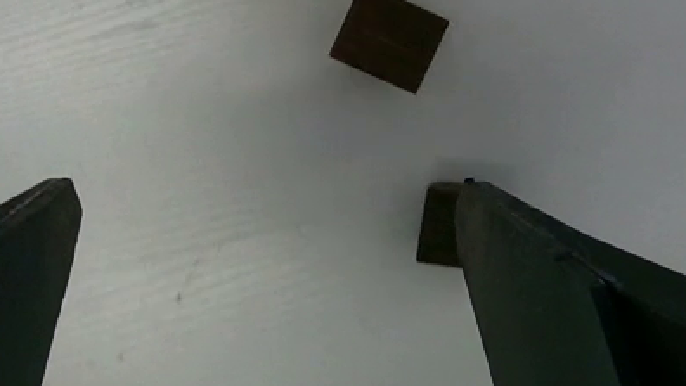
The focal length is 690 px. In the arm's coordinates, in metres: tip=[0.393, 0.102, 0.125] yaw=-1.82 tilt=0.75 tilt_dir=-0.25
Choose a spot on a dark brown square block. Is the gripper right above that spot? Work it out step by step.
Dark brown square block: pixel (390, 38)
Going straight down, the gripper lands at: (266, 121)
Offset right in the picture ≈ 0.045 m
Offset up in the picture ≈ 0.032 m
Picture right, in the arm's axes = (cos(yaw), sin(yaw)) = (cos(-1.82), sin(-1.82)) = (-0.247, -0.969)
Picture up, in the arm's axes = (-sin(yaw), cos(yaw)) = (0.969, -0.247)
Move = offset right × picture right + offset up × picture up = 0.045 × (-0.247, -0.969) + 0.032 × (0.969, -0.247) = (0.020, -0.052) m
Target = tip + move = (0.393, 0.102) + (0.020, -0.052) = (0.413, 0.050) m
Length of the move = √(0.020² + (-0.052)²) = 0.056 m
Lined up (within 0.02 m)? 0.056 ≥ 0.02, so no
